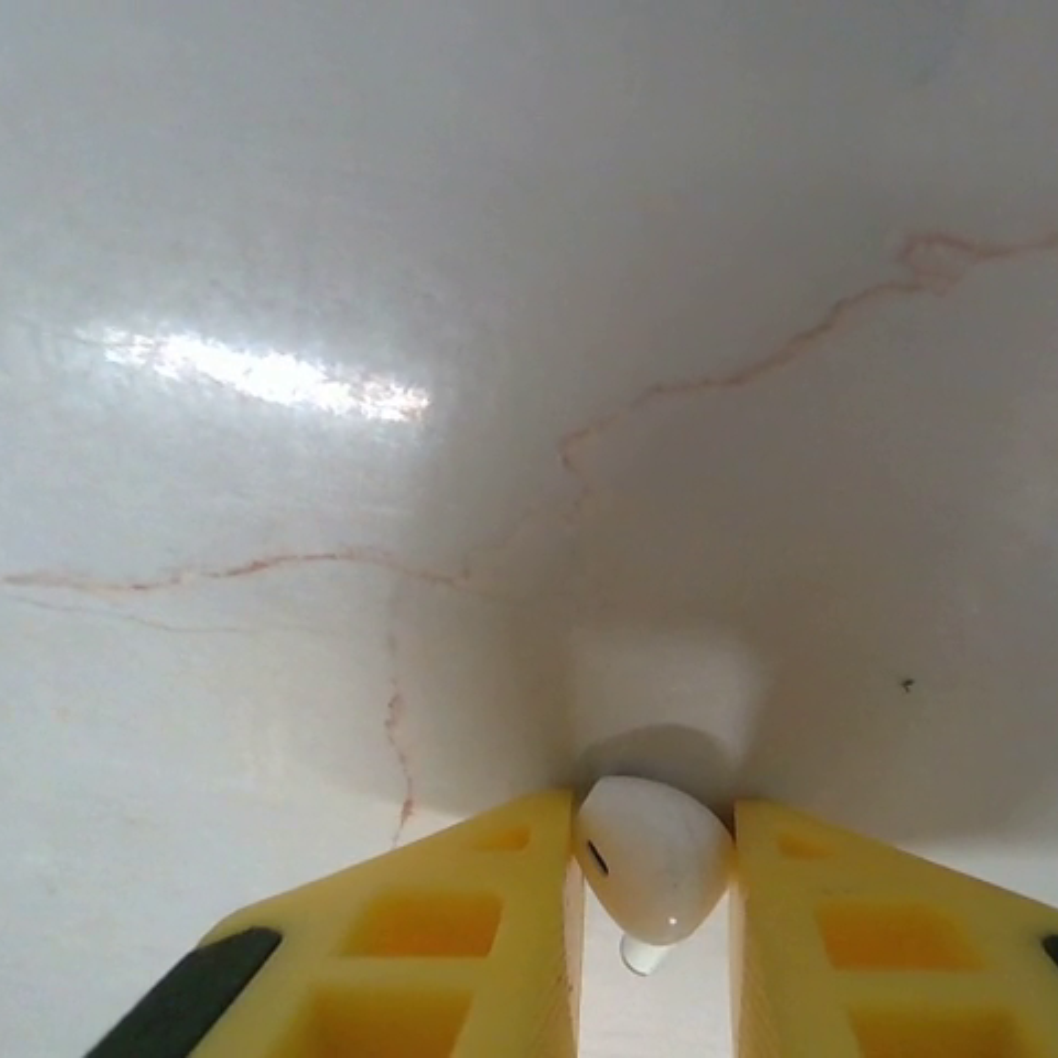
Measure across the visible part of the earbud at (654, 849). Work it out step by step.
Physical size ≈ 1.7 cm
Opposite edges: (621, 777), (692, 931)
Size in pixels = √((692 − 621)² + (931 − 777)²) = 170 px
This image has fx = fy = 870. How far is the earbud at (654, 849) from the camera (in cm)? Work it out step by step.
Depth = focal length × physical size ÷ size in pixels = 870 × 1.7 ÷ 170 = 8.7 cm
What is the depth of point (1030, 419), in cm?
6.3
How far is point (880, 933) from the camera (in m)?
0.071
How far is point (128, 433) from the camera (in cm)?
6.7
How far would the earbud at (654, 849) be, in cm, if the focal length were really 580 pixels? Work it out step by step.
Depth = focal length × physical size ÷ size in pixels = 580 × 1.7 ÷ 170 = 5.8 cm
